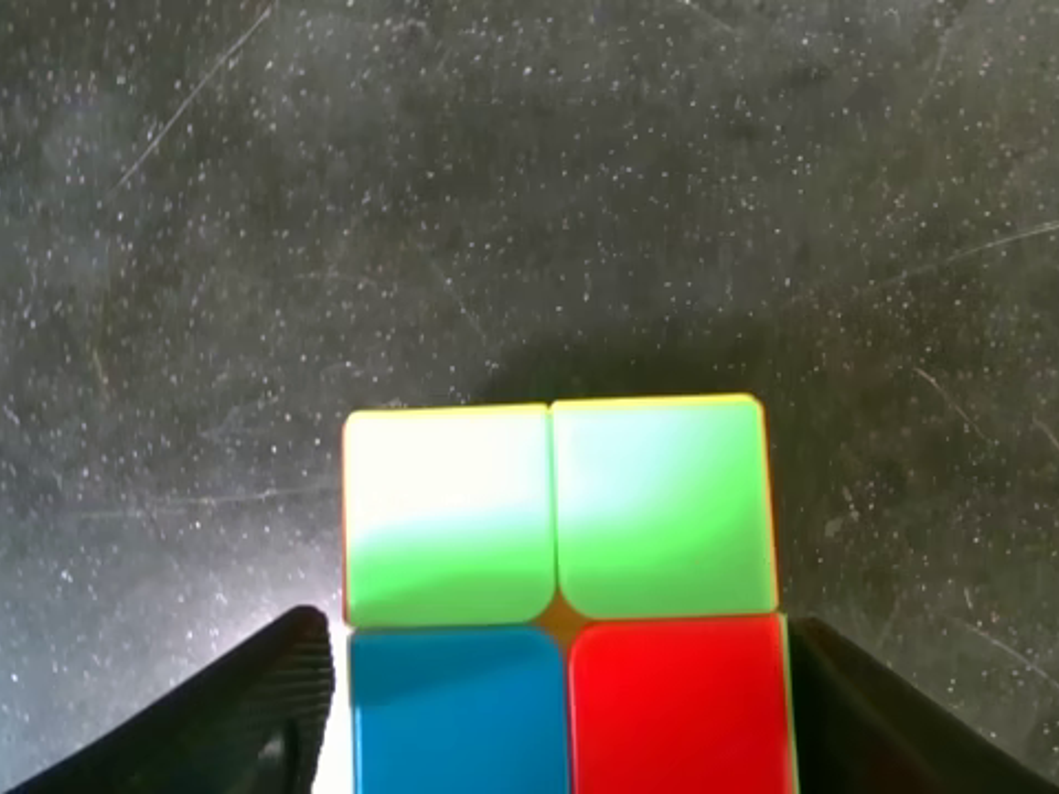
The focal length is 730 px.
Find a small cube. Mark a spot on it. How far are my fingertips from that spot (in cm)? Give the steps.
Where the fingertips would meet: pixel (556, 626), depth ≈ 9.9 cm
Small cube: pixel (448, 481), depth ≈ 8.3 cm
Ahead = object depth - fingertip depth = 8.3 - 9.9 = -1.6 cm
Right of the fingertips ≈ -1.2 cm
Down from the fingertips ≈ -2.2 cm
Total distance = √(ahead² + right² + down²) = √((-1.6)² + (-1.2)² + (-2.2)²) = 3.0 cm
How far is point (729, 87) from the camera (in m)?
0.140
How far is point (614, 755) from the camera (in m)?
0.078
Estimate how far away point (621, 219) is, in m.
0.137
